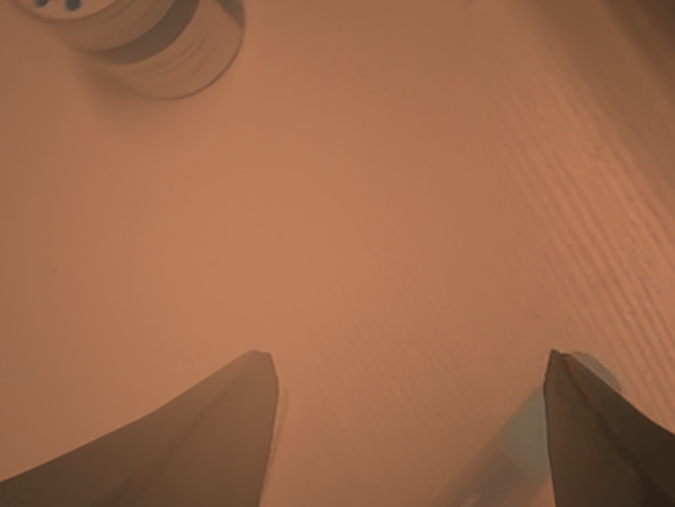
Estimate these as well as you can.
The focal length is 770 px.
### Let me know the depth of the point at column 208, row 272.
32.5 cm.

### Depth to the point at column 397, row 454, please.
Its depth is about 29.0 cm.

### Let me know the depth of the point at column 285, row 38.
Roughly 33.3 cm from the viewpoint.

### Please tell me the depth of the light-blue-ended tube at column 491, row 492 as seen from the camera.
26.7 cm, roughly.

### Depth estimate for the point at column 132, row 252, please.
Its depth is about 33.7 cm.

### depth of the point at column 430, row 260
29.9 cm from the camera.

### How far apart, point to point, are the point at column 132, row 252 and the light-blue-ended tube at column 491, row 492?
Looks like 17.8 cm.

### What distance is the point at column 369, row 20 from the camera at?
It's 32.3 cm away.

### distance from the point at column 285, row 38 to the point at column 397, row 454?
Looks like 17.8 cm.

